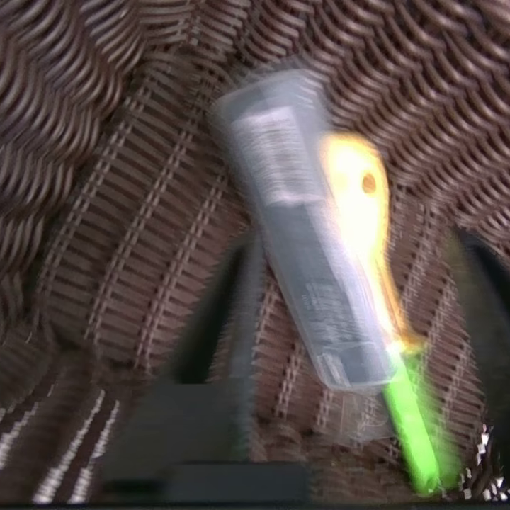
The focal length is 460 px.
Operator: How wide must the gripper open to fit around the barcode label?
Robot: Width-wise, the barcode label comes in at 2 cm.
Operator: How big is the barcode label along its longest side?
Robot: The length of the barcode label is about 4 cm.
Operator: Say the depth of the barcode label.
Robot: The camera sees the barcode label at a depth of 17 cm.
